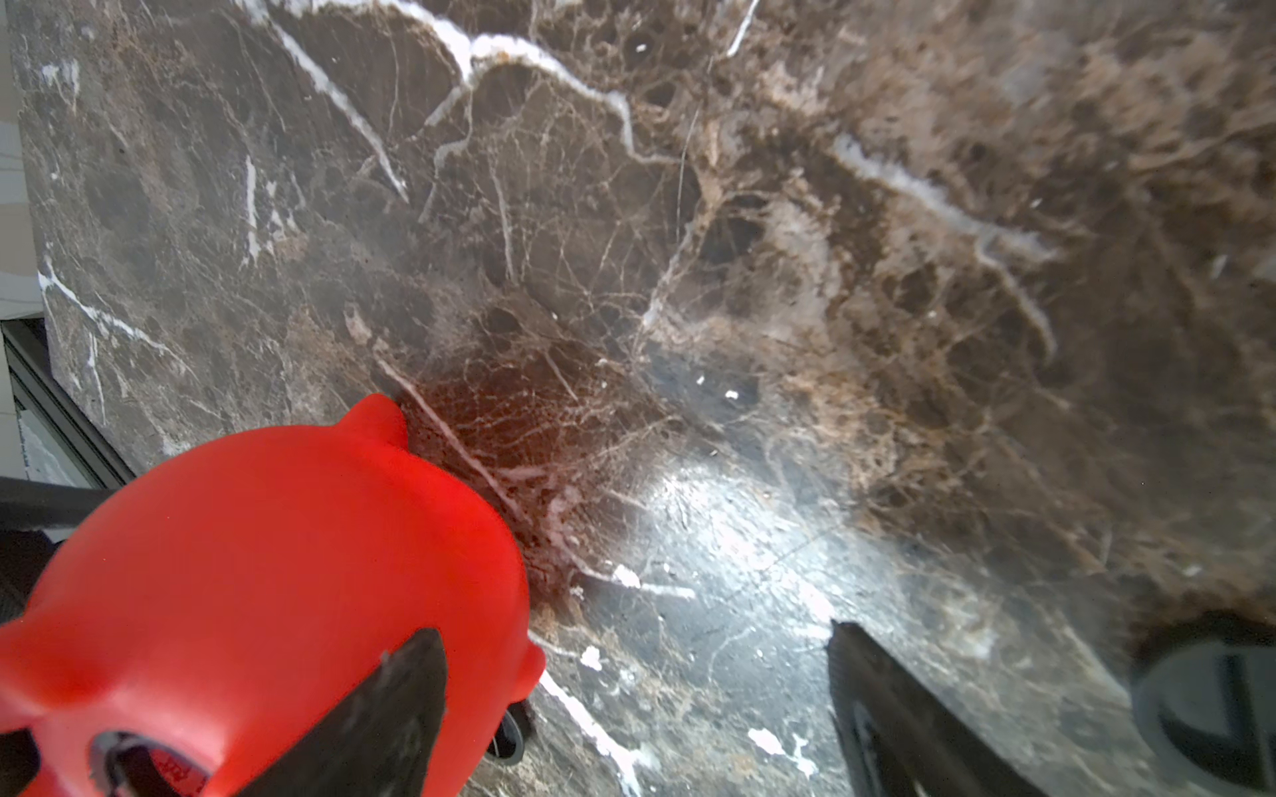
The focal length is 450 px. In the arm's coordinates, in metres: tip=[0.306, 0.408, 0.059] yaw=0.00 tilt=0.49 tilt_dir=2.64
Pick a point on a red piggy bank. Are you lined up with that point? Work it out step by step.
Red piggy bank: at (232, 593)
Spot straight below the gripper: (701, 543)
Error right in the picture ≈ -0.085 m
Error up in the picture ≈ 0.008 m, ignoring height (the point only appears below the landing spot because of the viewpoint)
Picture right, in the arm's axes = (cos(yaw), sin(yaw)) = (cos(0.00), sin(0.00)) = (1.000, 0.000)
Picture up, in the arm's axes = (-sin(yaw), cos(yaw)) = (0.000, 1.000)
Move = error right * picture right + error up * picture up = -0.085 * (1.000, 0.000) + 0.008 * (0.000, 1.000) = (-0.085, 0.008) m
Goal = tip + move = (0.306, 0.408) + (-0.085, 0.008) = (0.221, 0.416) m
Length of the move = sqrt((-0.085)^2 + 0.008^2) = 0.085 m
Lined up (within 0.02 m)? 0.085 >= 0.02, so no
